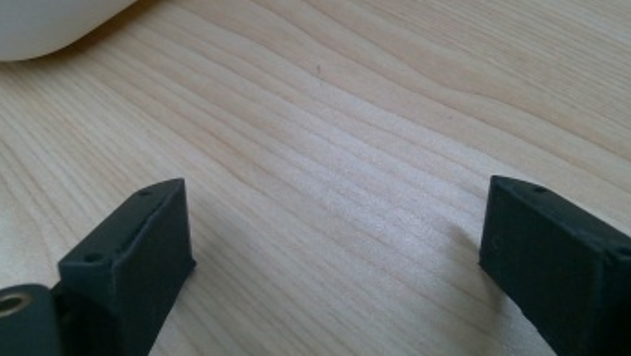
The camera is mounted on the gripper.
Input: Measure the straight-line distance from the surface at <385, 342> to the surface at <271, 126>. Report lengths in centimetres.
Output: 7.1 centimetres
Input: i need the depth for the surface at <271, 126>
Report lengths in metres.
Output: 0.127 metres
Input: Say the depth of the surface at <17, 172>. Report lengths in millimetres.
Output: 116 millimetres
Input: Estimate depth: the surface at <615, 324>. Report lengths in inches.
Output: 2.5 inches
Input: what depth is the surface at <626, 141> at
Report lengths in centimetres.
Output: 12.9 centimetres
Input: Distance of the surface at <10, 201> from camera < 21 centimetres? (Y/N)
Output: Y
